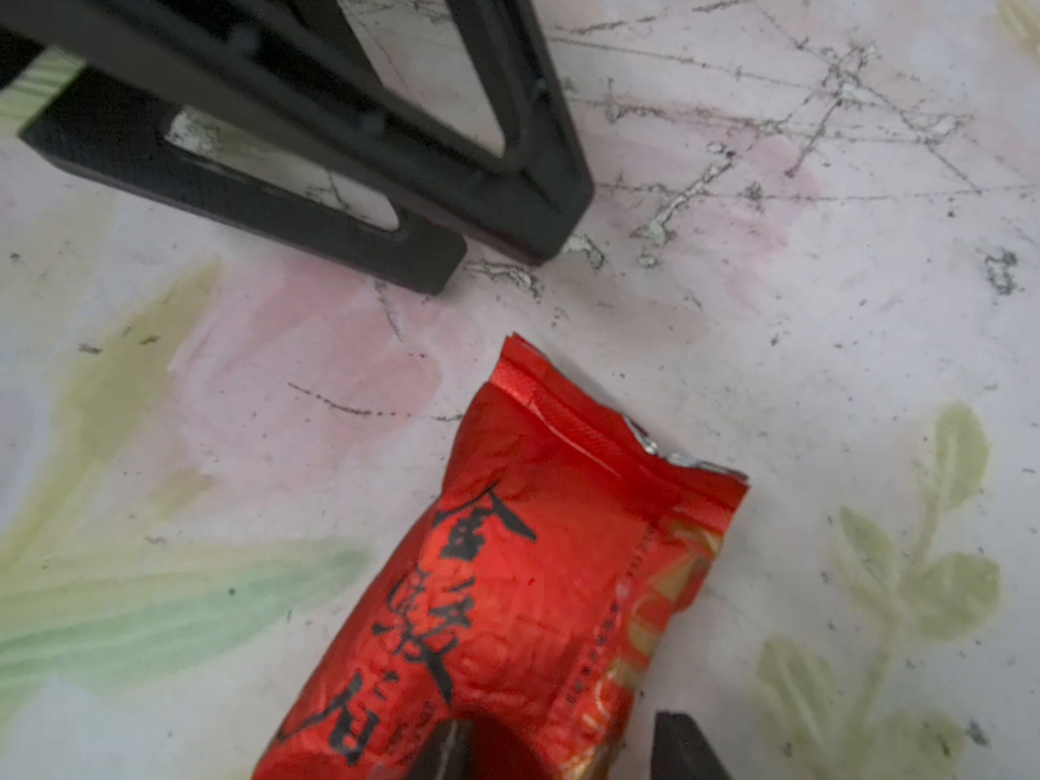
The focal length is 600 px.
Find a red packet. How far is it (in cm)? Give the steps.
Location: (538, 578)
Edges: (361, 598), (618, 750)
Apparent span = sqrt((618 - 361)^2 + (750 - 598)^2) = 299 px
Actual span: about 4.8 cm
Depth = focal length * actual span / apparent span = 600 * 4.8 / 299 = 9.6 cm
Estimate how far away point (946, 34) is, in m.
0.183
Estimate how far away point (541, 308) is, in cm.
15.0
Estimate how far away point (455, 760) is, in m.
0.083
